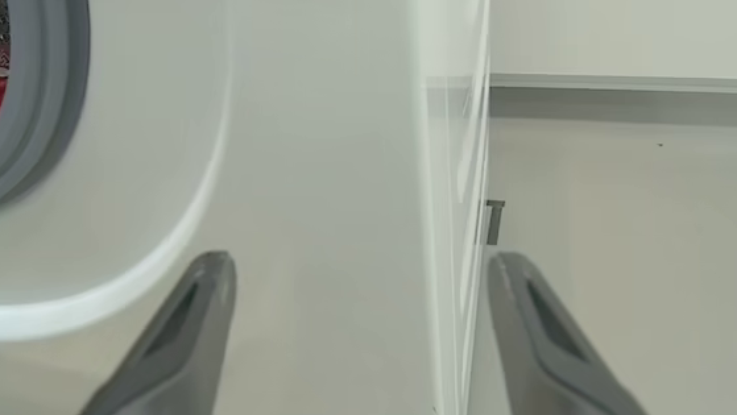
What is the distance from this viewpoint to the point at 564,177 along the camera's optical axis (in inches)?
30.59

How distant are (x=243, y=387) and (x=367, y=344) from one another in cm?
8.2

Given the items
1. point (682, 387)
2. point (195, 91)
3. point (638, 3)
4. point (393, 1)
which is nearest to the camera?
point (393, 1)

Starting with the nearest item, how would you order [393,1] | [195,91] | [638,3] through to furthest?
[393,1] < [195,91] < [638,3]

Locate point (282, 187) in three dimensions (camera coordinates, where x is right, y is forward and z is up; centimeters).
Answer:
(-3.3, 24.5, 0.7)

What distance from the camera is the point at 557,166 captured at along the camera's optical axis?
2.605ft

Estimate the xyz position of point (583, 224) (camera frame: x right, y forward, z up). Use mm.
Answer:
(231, 711, -19)

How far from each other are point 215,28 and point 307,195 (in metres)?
0.069

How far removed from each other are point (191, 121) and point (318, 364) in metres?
0.134

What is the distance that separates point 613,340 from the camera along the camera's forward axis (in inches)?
23.15

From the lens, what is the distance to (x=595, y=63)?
0.797 metres

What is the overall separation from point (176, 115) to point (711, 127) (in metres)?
0.767

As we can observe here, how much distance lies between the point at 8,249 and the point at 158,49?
167mm

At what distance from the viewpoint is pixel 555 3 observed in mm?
756

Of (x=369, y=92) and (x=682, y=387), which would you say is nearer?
(x=369, y=92)

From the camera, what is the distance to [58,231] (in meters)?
0.312

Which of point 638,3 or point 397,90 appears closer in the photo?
point 397,90

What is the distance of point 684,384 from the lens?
54.8 centimetres

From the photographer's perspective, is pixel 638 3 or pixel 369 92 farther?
pixel 638 3

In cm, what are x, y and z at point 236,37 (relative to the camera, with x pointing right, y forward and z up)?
(-4.3, 20.8, 5.5)

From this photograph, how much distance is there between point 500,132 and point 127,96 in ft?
2.167

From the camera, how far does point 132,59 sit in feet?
0.790

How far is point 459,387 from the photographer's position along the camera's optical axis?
1.282 ft
